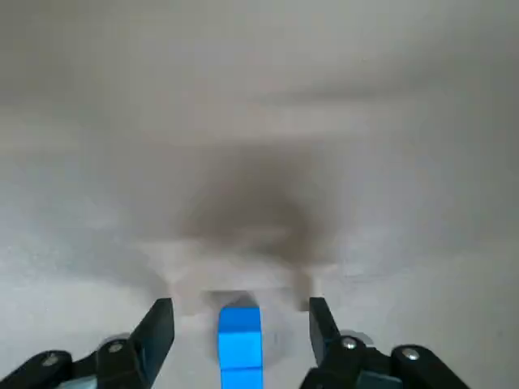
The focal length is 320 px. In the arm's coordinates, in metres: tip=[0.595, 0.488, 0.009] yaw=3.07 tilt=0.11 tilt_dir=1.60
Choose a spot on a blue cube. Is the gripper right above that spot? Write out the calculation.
Blue cube: pixel (239, 339)
Where the gripper would land: (243, 305)
Gap right in the picture ≈ -0.001 m
Gap up in the picture ≈ -0.005 m
Picture right, in the arm's axes = (cos(yaw), sin(yaw)) = (cos(3.07), sin(3.07)) = (-0.997, 0.072)
Picture up, in the arm's axes = (-sin(yaw), cos(yaw)) = (-0.072, -0.997)
Move = gap right * picture right + gap up * picture up = -0.001 * (-0.997, 0.072) + (-0.005) * (-0.072, -0.997) = (0.001, 0.005) m
Target = tip + move = (0.595, 0.488) + (0.001, 0.005) = (0.596, 0.493) m
Length of the move = sqrt(0.001^2 + 0.005^2) = 0.005 m
Lined up (within 0.02 m)? 0.005 < 0.02, so yes
